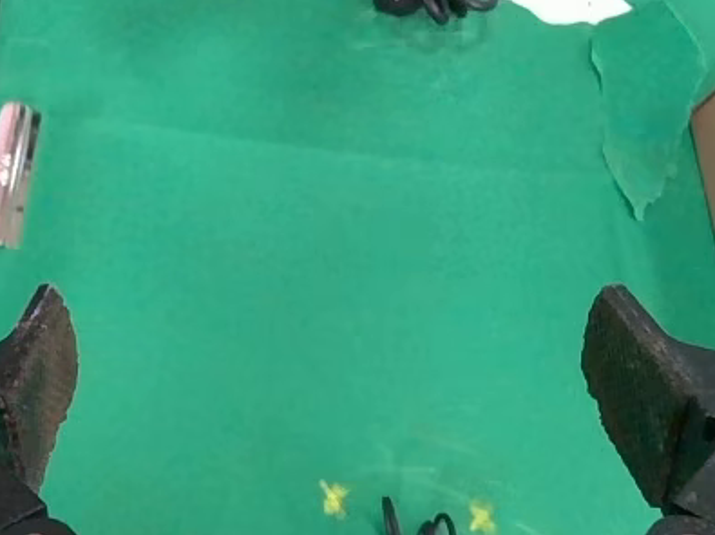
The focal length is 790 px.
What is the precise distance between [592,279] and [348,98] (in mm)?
161

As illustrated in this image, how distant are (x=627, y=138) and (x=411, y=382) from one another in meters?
0.207

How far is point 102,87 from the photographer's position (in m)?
0.392

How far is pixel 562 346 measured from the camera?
40.6cm

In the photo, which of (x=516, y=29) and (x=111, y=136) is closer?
(x=111, y=136)

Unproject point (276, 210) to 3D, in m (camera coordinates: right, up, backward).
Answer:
(-0.041, 0.028, -0.392)

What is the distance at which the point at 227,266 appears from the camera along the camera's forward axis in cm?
37.3

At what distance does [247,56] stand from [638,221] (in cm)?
23.3

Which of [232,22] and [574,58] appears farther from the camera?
[574,58]

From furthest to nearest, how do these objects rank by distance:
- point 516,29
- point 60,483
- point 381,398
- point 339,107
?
1. point 516,29
2. point 339,107
3. point 381,398
4. point 60,483

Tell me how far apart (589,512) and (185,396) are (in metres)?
0.192

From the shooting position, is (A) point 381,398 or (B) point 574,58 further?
(B) point 574,58

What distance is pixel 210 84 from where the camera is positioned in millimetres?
411

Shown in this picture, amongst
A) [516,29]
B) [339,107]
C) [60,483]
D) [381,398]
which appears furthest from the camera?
[516,29]

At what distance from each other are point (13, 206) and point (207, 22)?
15.2cm

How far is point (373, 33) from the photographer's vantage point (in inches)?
17.94

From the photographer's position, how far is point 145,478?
324 mm

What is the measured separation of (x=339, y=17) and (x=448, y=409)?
9.06 inches

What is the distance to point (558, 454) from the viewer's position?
382mm

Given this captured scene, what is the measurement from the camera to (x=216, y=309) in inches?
14.27

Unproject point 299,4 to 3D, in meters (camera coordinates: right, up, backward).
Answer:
(-0.034, 0.151, -0.449)

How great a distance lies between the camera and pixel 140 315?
0.351 meters

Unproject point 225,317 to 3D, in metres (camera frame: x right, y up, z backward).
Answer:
(-0.062, -0.023, -0.362)
